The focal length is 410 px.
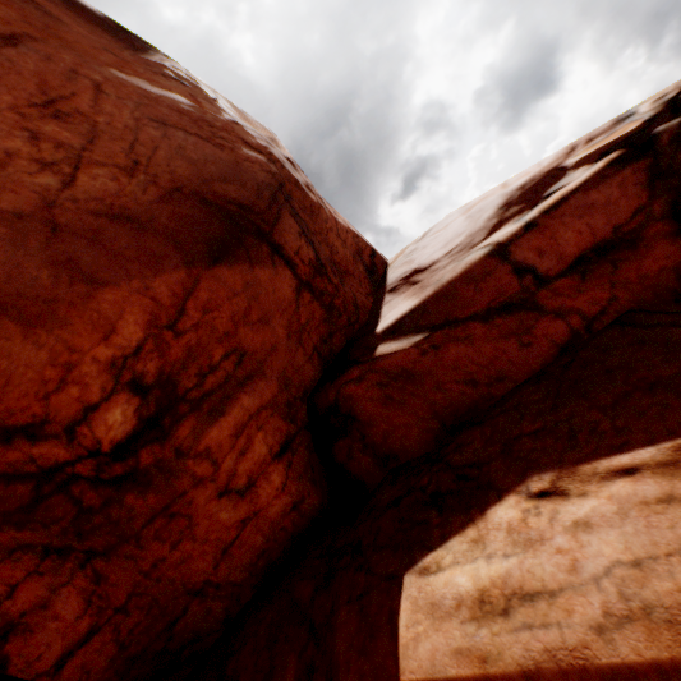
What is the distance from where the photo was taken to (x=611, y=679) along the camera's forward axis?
10.2 ft

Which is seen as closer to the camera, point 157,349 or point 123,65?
point 157,349

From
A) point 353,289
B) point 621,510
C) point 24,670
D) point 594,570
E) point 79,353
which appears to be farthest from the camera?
point 353,289

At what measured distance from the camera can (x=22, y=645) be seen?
4.99m

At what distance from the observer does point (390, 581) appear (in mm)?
4592

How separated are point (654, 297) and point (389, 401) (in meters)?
4.25

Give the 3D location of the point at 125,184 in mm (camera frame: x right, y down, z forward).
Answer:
(-2932, -2145, 5565)

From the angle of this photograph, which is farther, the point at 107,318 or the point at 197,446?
the point at 197,446

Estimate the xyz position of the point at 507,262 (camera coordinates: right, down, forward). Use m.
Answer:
(2.92, -1.37, 6.98)

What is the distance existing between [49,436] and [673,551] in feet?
20.2

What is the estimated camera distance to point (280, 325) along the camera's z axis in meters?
6.64

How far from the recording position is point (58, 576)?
16.7ft

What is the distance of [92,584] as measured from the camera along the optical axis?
17.3 ft

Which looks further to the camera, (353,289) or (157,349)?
(353,289)

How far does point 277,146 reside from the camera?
9013 mm

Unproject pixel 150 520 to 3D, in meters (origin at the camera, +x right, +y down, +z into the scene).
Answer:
(-2.45, 2.31, 5.46)

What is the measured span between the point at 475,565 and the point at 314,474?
10.2 feet

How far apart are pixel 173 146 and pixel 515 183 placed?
7154mm

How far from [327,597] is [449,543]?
1.65 meters

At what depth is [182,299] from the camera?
5.37 m

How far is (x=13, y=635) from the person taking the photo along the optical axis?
16.2ft

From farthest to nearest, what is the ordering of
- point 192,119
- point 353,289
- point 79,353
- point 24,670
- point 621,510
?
point 353,289 > point 192,119 > point 24,670 > point 79,353 > point 621,510

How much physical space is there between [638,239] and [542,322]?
200 cm
